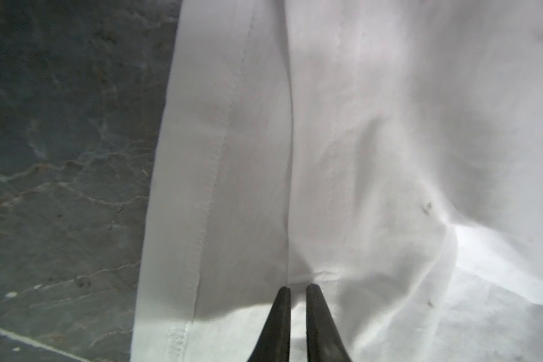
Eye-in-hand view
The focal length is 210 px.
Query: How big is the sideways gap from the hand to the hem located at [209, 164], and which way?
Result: Left: 3.4 cm
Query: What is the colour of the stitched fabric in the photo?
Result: The stitched fabric is white.
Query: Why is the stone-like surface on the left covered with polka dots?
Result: The stone-like surface does not have polka dots; it is marked with pale, irregular veins.
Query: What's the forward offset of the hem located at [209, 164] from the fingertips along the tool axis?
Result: Roughly 1.6 cm
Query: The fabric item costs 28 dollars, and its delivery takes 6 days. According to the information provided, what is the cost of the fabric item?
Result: The fabric item costs 28 dollars.
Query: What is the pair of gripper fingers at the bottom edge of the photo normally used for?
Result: Grasping and holding objects
